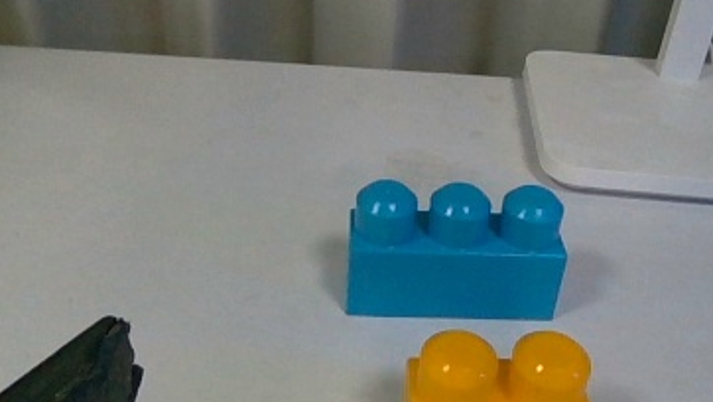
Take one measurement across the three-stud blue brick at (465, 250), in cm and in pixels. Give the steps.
Physical size ≈ 9.5 cm
Endpoints: (350, 247), (566, 253)
Apparent size = √((566 - 350)² + (253 - 247)²) = 216 px
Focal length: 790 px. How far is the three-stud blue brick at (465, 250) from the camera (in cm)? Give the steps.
Distance = focal length · physical size / apparent size = 790 · 9.5 / 216 = 34.7 cm
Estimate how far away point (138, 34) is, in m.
0.654
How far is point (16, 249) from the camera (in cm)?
39.0
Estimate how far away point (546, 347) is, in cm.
27.1
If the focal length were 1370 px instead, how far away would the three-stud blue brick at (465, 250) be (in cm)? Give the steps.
Distance = focal length · physical size / apparent size = 1370 · 9.5 / 216 = 60.3 cm
